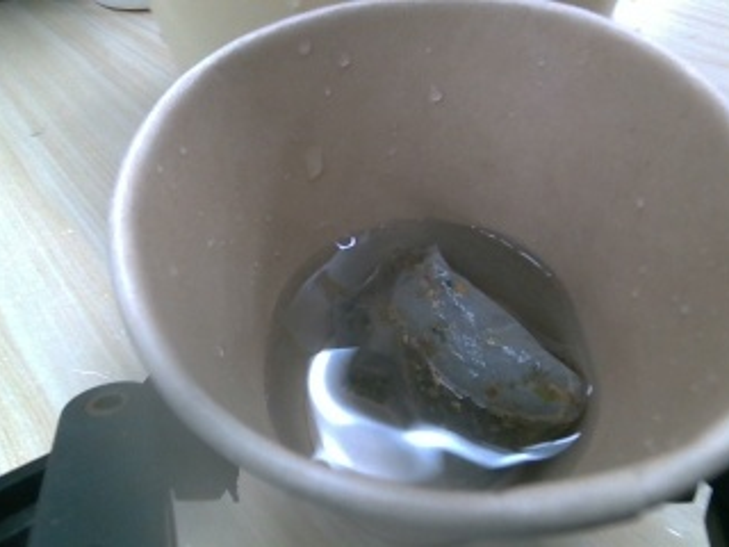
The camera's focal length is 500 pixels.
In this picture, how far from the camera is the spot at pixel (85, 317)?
14.7 centimetres.
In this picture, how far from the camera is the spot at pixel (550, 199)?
10.1 centimetres.
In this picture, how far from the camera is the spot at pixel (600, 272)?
9.5 centimetres.
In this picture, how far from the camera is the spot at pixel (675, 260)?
7.8 centimetres.
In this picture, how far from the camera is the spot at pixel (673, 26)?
23.0 centimetres.
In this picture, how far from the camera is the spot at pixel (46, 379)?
13.5 centimetres.
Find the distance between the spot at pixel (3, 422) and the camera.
12.8 centimetres.
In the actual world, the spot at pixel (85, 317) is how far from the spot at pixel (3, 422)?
3.3 centimetres.
